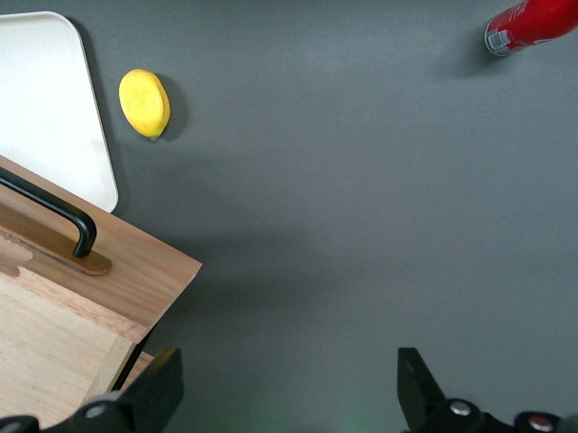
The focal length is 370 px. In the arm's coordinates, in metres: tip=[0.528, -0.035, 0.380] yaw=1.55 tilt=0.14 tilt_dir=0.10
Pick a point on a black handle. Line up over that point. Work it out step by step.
Black handle: pixel (15, 183)
Where the gripper would land: (298, 195)
Error right in the image: about -0.184 m
Error up in the image: about 0.062 m
Image right, in the arm's axes = (cos(yaw), sin(yaw)) = (cos(1.55), sin(1.55)) = (0.021, 1.000)
Image up, in the arm's axes = (-sin(yaw), cos(yaw)) = (-1.000, 0.021)
Move = error right * image right + error up * image up = -0.184 * (0.021, 1.000) + 0.062 * (-1.000, 0.021) = (-0.066, -0.183) m
New position = tip + move = (0.528, -0.035) + (-0.066, -0.183) = (0.462, -0.218) m
Distance to move = sqrt((-0.066)^2 + (-0.183)^2) = 0.195 m
Lined up before the move (within 0.02 m)? 0.195 >= 0.02, so no
